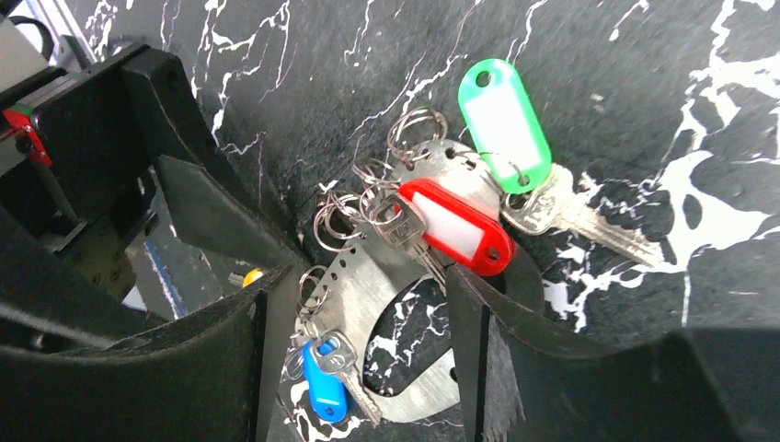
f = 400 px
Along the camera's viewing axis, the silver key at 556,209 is 0.134 m out.
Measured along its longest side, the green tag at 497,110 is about 0.048 m.
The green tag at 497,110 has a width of 0.022 m.
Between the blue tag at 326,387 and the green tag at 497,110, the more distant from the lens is the blue tag.
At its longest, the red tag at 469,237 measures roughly 0.051 m.
